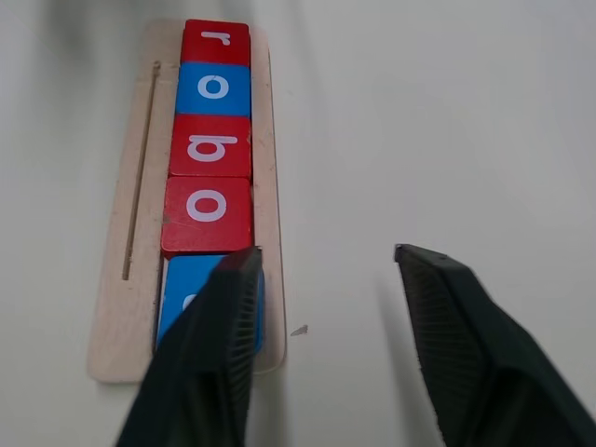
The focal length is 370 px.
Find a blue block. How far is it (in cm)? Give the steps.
Pixel: (211, 88)
Endpoints: (177, 87), (249, 91)
Size in pixels = √((249 - 177)² + (91 - 87)²) = 72 px
Physical size ≈ 3.2 cm
Depth = focal length × physical size / size in pixels = 370 × 3.2 / 72 = 16.4 cm
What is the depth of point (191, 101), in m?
0.16
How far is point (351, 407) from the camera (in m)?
0.12
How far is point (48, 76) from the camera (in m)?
0.17
